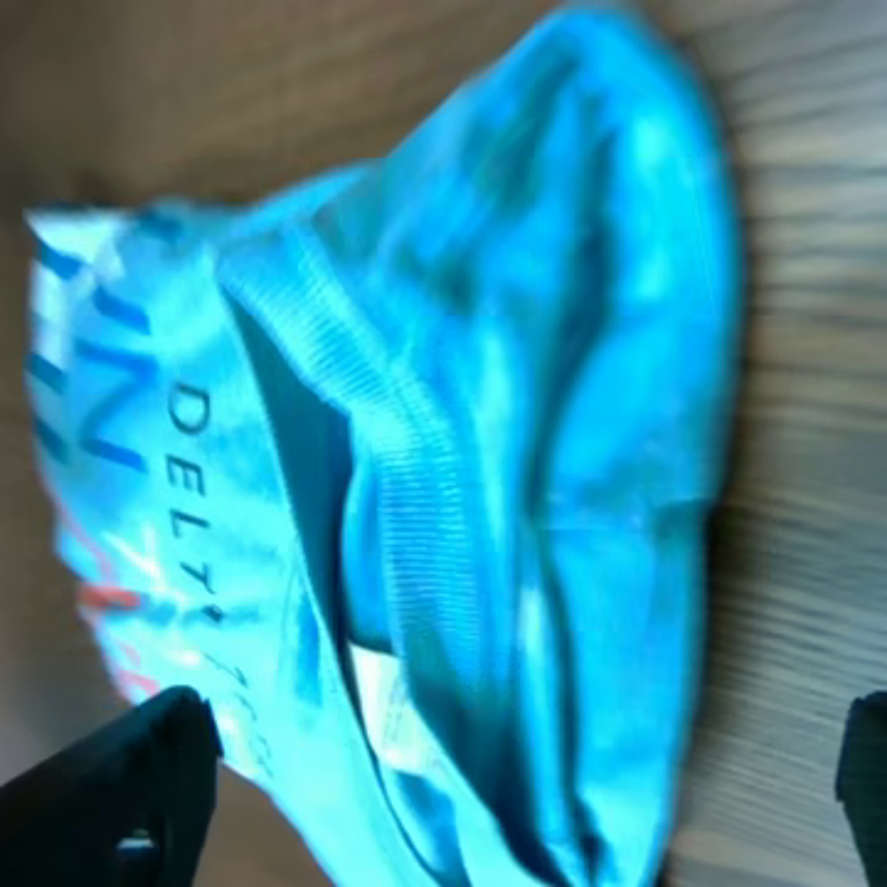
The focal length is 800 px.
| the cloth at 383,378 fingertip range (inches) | 2.8 |
